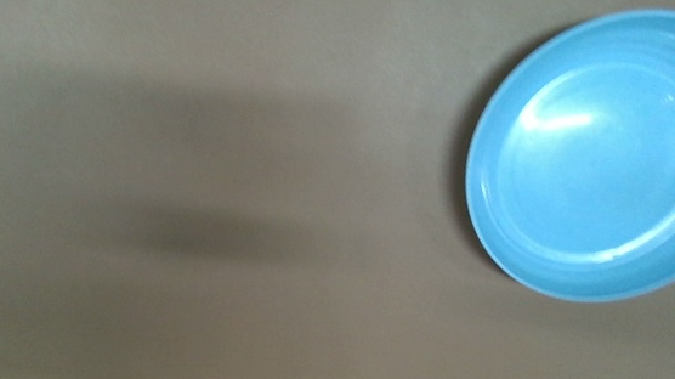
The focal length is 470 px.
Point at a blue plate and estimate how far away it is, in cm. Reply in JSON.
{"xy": [571, 160], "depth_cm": 33.8}
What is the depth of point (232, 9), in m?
0.329
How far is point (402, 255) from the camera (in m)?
0.376
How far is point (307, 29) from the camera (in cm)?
32.9
